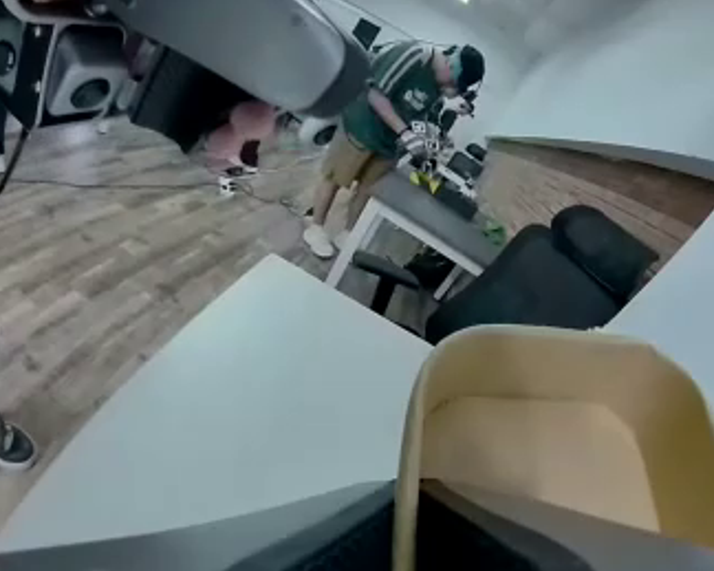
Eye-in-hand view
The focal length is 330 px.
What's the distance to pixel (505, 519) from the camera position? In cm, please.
6.7 centimeters or so.
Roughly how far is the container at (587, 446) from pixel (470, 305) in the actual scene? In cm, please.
The distance is about 95.0 centimeters.
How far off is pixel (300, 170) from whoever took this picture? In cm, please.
It's roughly 334.9 centimeters from the lens.
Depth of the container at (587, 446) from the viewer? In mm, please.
About 110 millimeters.
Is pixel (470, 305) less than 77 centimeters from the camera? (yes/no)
No.
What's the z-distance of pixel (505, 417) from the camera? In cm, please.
I'd say 12.2 centimeters.
